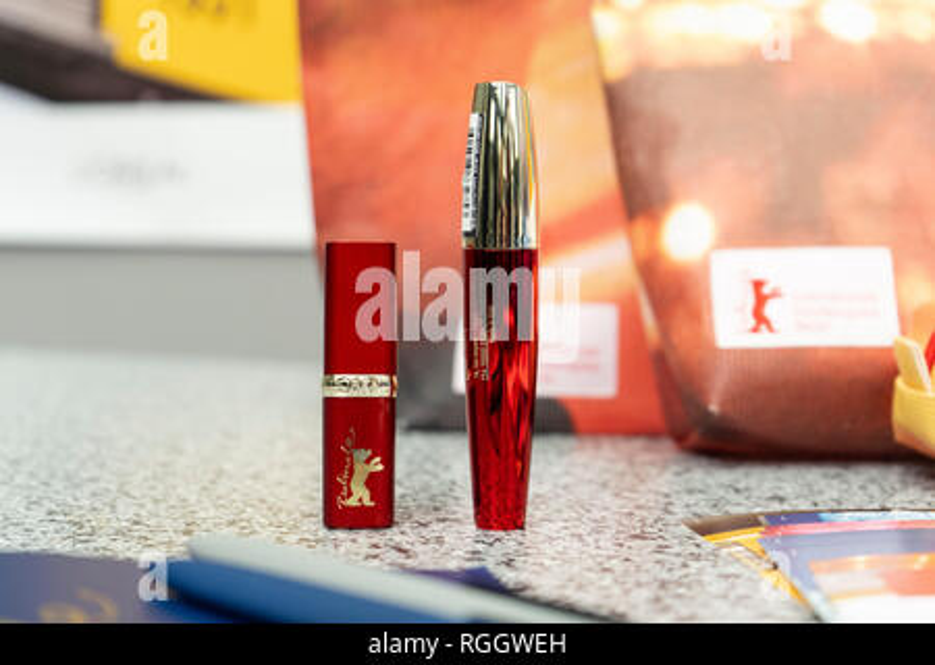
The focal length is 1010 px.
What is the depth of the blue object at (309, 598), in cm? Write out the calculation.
Opposite edges: (167, 564), (451, 620)
Real size ≈ 7.8 cm
Apparent size = √((451 - 167)² + (620 - 564)²) = 289 px
Depth = focal length × real size / apparent size = 1010 × 7.8 / 289 = 27.3 cm
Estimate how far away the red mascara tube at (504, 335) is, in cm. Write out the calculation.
Opposite edges: (501, 82), (498, 532)
Real size ≈ 16.9 cm
Apparent size = √((501 - 498)² + (532 - 82)²) = 450 px
Depth = focal length × real size / apparent size = 1010 × 16.9 / 450 = 37.9 cm
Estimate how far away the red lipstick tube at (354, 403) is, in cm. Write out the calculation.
Opposite edges: (361, 242), (356, 529)
Real size ≈ 10.8 cm
Apparent size = √((361 - 356)² + (529 - 242)²) = 287 px
Depth = focal length × real size / apparent size = 1010 × 10.8 / 287 = 38.0 cm
